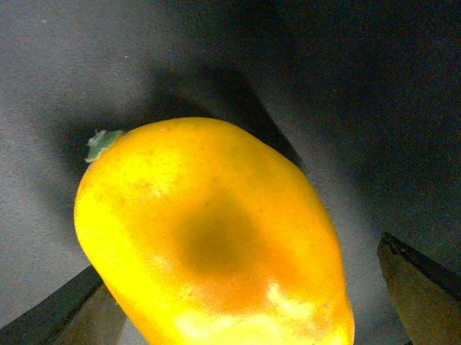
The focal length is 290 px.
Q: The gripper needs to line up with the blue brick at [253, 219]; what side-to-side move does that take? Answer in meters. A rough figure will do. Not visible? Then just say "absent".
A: absent
